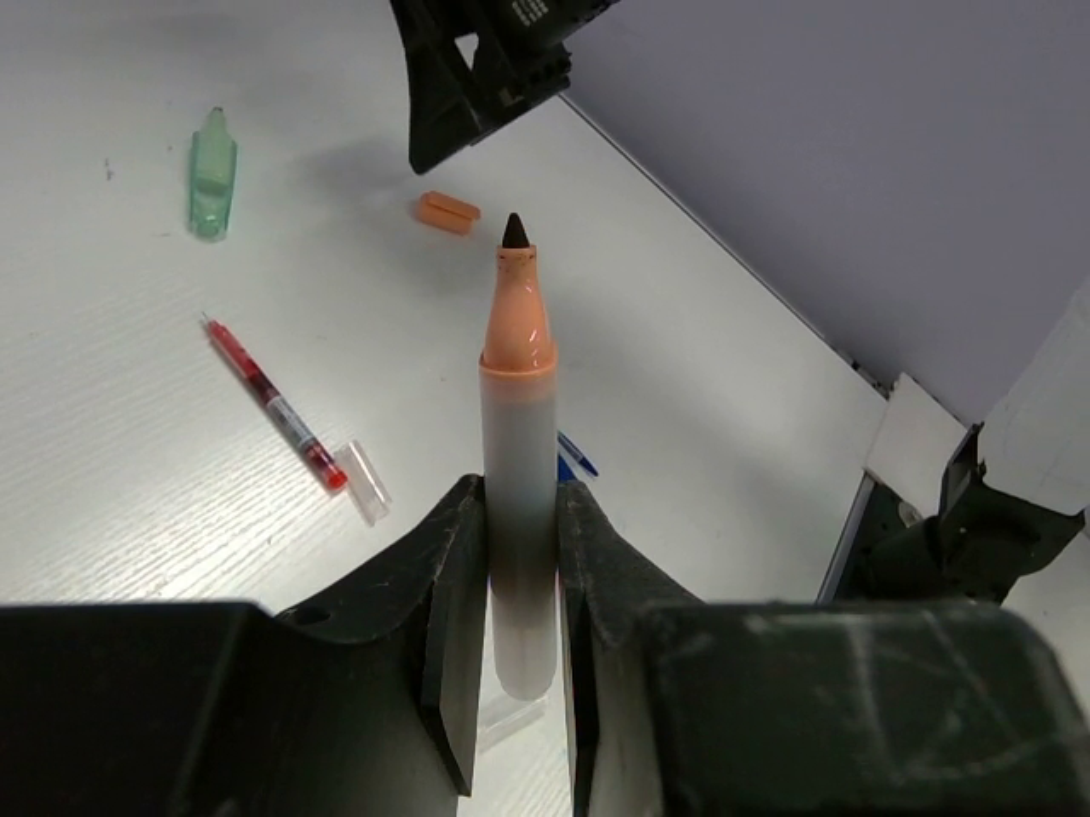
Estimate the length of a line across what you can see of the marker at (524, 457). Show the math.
True span ≈ 1.3 cm
Endpoints: (484, 457), (556, 457)
Apparent span = 556 − 484 = 72 px
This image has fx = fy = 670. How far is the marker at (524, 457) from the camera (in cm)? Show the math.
Depth = focal length × true span ÷ apparent span = 670 × 1.3 ÷ 72 = 12.1 cm
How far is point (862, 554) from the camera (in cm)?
50.6
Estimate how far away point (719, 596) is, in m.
0.425
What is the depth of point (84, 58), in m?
0.419
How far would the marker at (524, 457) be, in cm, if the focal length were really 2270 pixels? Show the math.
Depth = focal length × true span ÷ apparent span = 2270 × 1.3 ÷ 72 = 41.0 cm
